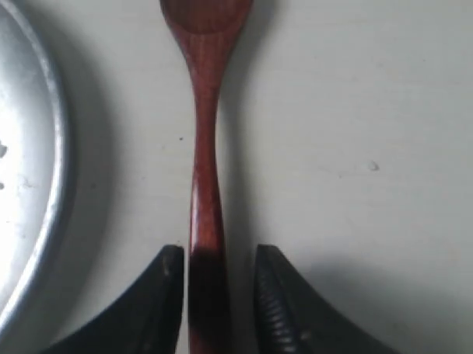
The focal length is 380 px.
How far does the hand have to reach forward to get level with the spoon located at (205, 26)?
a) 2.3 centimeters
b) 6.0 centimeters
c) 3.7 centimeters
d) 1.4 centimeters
b

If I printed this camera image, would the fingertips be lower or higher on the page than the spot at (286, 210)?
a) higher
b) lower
b

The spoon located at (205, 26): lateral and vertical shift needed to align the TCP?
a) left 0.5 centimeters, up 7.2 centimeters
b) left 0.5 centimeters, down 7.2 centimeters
a

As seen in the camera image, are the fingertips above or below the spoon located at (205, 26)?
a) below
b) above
a

